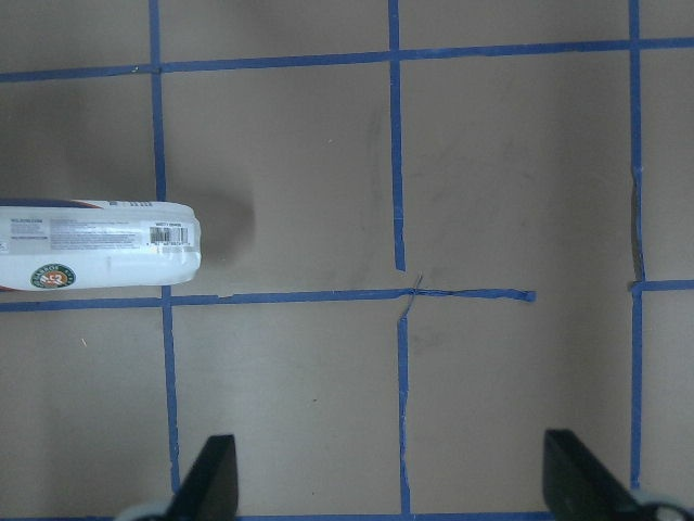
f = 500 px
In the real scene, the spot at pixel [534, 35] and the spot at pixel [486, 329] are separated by 30 cm, point to point.
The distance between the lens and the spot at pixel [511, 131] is 50 cm.
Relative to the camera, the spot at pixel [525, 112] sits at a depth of 50 cm.
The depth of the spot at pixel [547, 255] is 51 cm.
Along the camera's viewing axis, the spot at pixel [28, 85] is 52 cm out.
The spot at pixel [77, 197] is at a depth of 52 cm.
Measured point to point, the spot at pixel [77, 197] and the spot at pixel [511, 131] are 45 cm apart.
